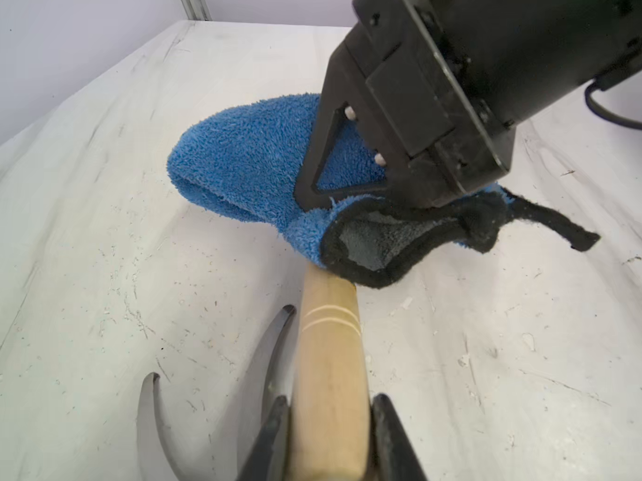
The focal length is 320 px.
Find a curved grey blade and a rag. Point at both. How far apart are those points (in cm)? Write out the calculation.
Curved grey blade: at (260, 382), depth ≈ 19.2 cm
Rag: at (235, 160), depth ≈ 16.3 cm
Gap in the image plane ≈ 12.0 cm
Depth gap = 19.2 - 16.3 = 2.9 cm
Distance = √(gap in the image plane² + depth gap²) = √(12.0² + 2.9²) = 12.3 cm
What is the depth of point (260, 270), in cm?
24.2
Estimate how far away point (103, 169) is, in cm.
34.2
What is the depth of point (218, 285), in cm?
23.8
